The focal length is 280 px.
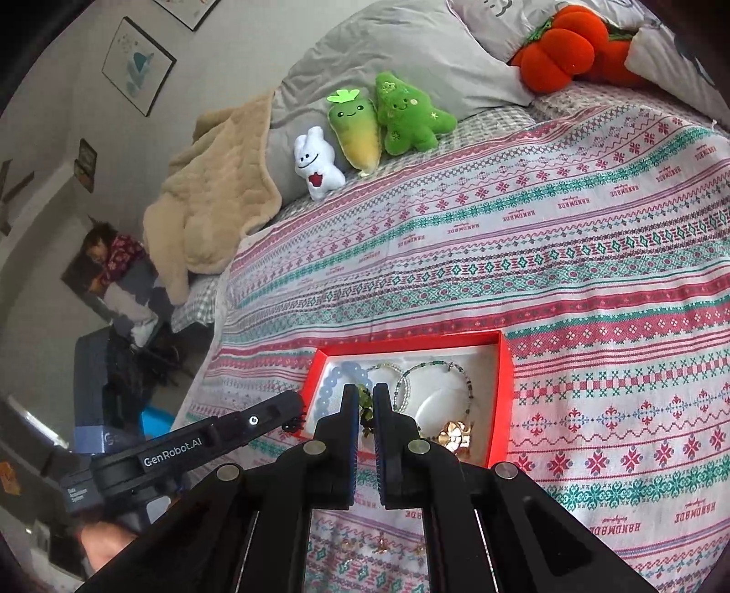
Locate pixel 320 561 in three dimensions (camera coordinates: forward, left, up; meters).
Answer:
(0.184, 0.043, -0.218)

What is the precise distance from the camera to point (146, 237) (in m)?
0.907

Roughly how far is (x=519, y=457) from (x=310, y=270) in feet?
1.378

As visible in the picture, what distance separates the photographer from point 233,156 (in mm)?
776

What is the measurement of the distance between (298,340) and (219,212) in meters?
0.757

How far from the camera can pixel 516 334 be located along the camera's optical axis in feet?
0.695

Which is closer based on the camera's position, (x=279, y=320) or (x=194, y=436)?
(x=194, y=436)

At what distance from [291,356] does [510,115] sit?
641 millimetres

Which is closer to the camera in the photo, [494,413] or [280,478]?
[280,478]

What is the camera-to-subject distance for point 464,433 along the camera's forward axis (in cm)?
16.3

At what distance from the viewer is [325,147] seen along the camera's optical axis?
57.6 cm

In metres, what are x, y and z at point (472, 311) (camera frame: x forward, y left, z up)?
(0.244, -0.096, 0.009)

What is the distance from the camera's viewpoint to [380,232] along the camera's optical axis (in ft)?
1.295

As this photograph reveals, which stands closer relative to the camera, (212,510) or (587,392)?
(212,510)

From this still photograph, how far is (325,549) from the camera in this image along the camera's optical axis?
19.3 centimetres

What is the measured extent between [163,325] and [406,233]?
5.208ft

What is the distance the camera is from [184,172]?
880mm

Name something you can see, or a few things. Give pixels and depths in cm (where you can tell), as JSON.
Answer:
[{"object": "beige blanket", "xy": [214, 192], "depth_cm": 83.3}, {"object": "green bead bracelet", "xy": [363, 403]}, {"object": "box", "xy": [502, 388], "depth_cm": 15.7}]
